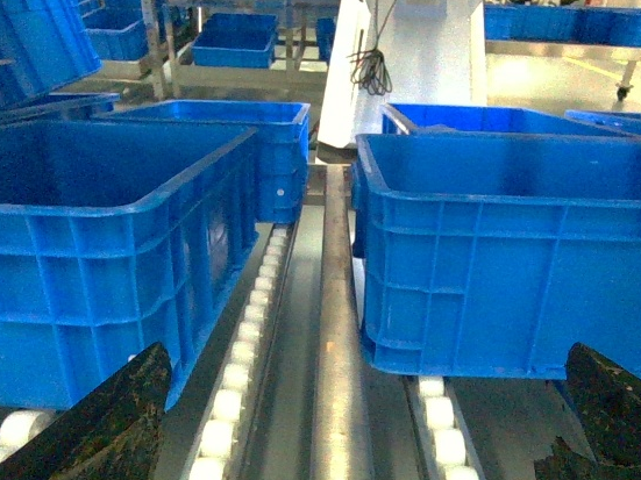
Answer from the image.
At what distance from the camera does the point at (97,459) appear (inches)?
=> About 2.8 inches.
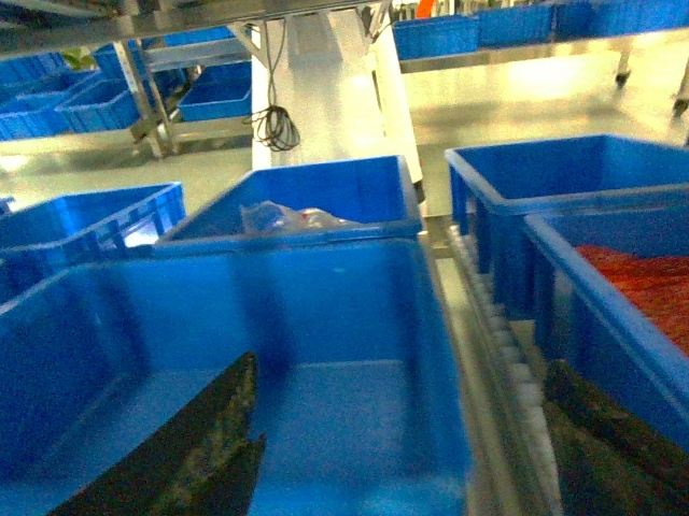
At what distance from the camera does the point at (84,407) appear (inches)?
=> About 20.0 inches.
